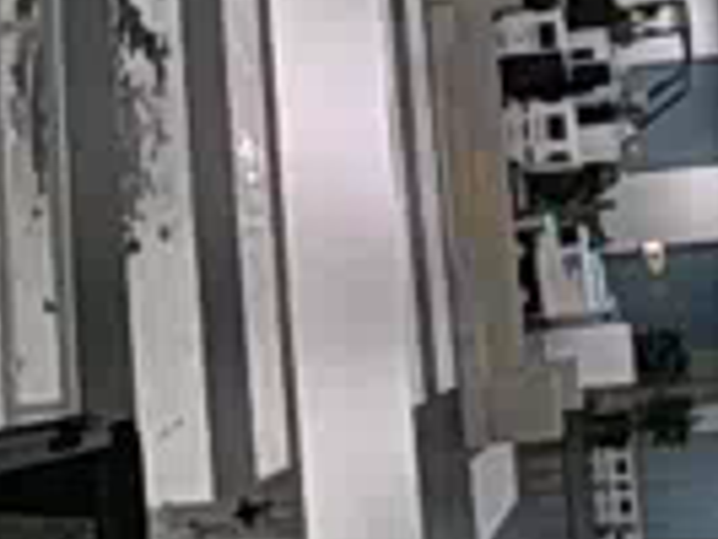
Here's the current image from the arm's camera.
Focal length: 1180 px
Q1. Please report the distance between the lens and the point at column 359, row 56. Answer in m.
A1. 1.739m

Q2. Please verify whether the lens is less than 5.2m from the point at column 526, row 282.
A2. no

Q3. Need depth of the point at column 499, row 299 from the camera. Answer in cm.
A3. 701.9cm

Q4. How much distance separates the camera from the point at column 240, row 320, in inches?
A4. 131.8in

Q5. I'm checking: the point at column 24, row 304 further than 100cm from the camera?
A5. yes

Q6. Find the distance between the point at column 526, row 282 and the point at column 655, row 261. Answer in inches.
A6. 58.5in

